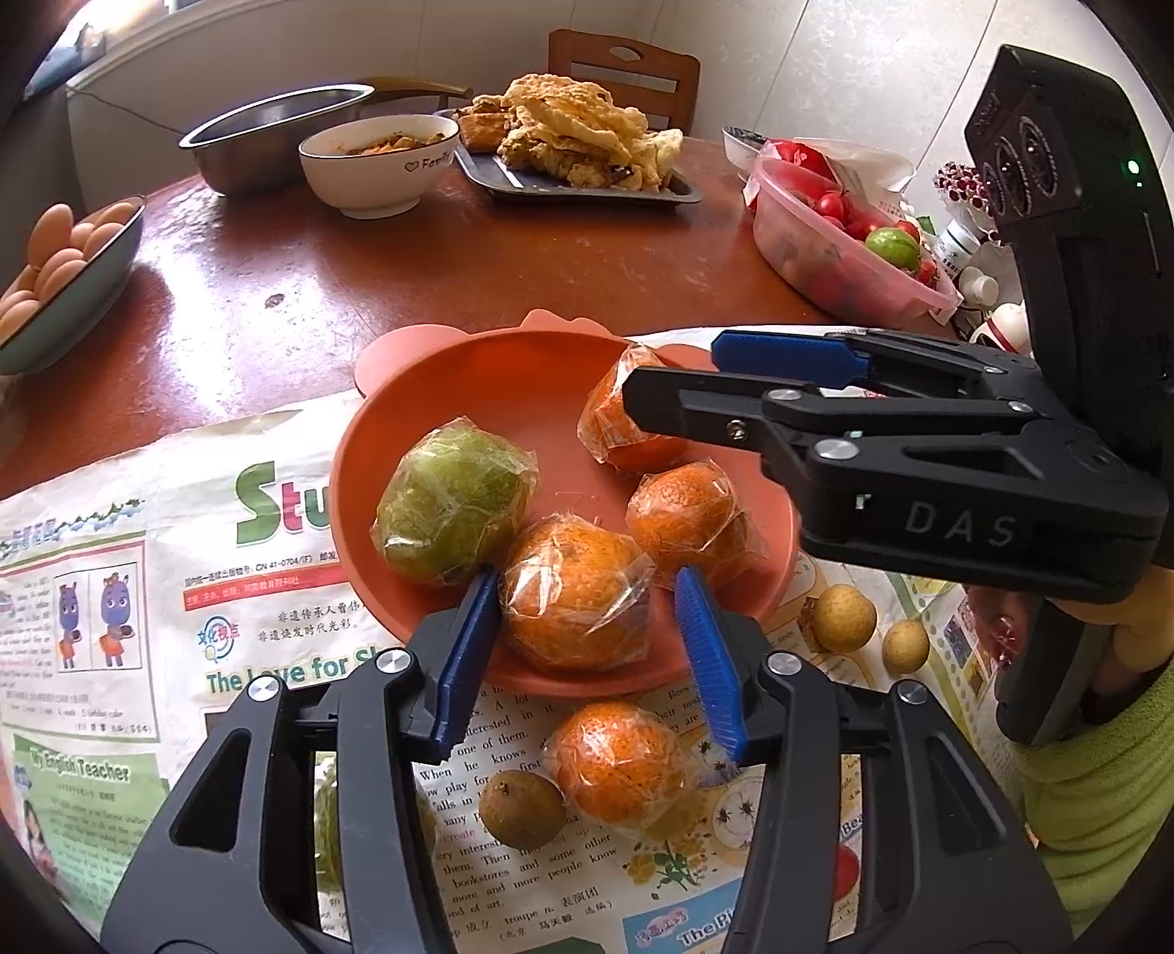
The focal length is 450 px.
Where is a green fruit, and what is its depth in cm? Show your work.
Pixel: (454, 501)
Edge pixels: (393, 475), (511, 539)
Apparent size = √((511 − 393)² + (539 − 475)²) = 134 px
Physical size ≈ 3.6 cm
Distance = focal length × physical size ÷ apparent size = 450 × 3.6 ÷ 134 = 12.1 cm
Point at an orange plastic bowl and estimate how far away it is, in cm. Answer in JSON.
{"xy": [523, 382], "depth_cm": 17.7}
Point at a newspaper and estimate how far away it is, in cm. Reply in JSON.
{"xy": [242, 568], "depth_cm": 11.9}
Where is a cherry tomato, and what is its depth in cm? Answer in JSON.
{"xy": [829, 207], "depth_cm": 32.1}
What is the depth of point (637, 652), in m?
0.11
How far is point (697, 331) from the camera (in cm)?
24.1
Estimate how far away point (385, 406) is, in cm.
14.2
